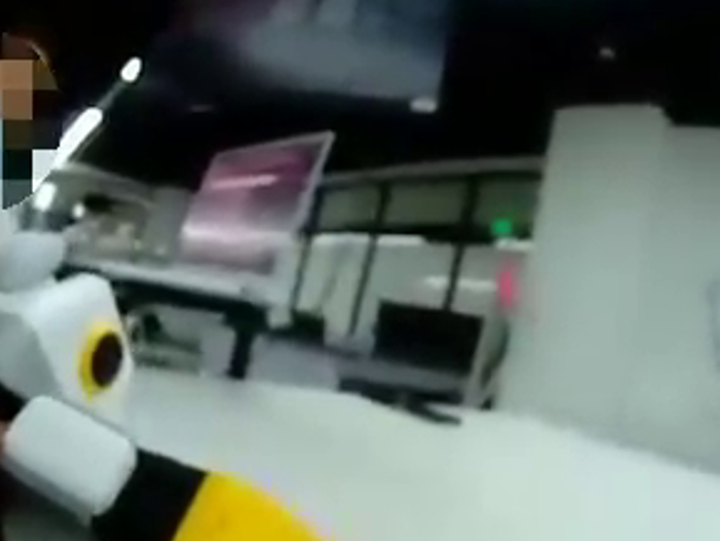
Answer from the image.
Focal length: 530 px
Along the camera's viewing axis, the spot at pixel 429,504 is 35.7cm out.
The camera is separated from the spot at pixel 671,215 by 263.6cm.
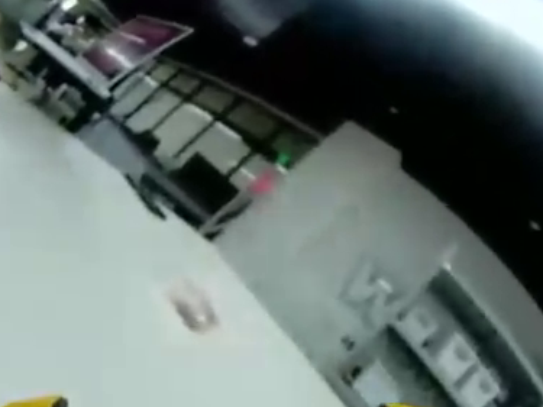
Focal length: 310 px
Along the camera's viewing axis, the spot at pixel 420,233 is 273.9cm out.
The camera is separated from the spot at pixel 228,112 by 454.8cm.
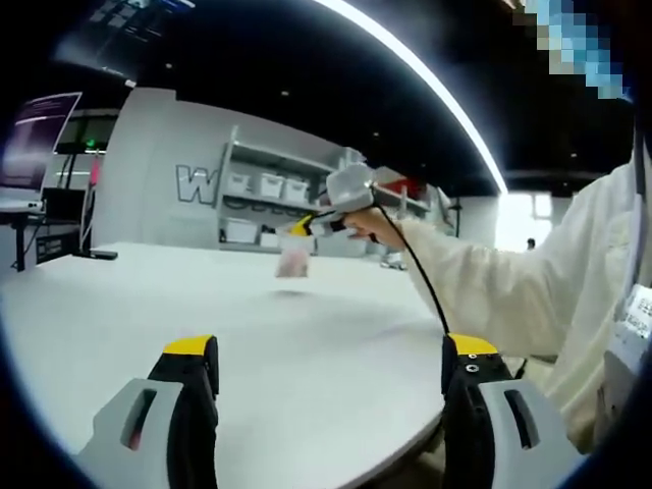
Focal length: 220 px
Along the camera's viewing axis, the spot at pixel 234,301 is 34.6cm out.
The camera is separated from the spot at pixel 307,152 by 331.7cm.
